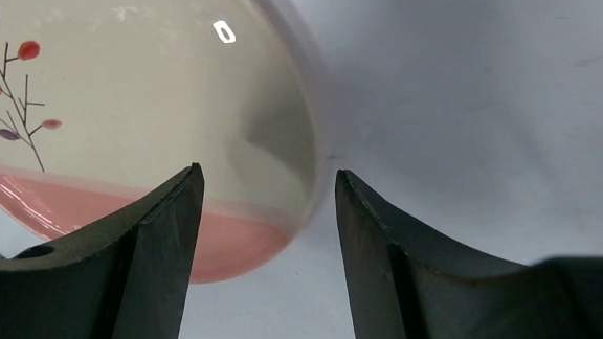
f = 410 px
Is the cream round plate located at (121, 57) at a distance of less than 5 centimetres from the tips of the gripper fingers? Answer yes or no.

No.

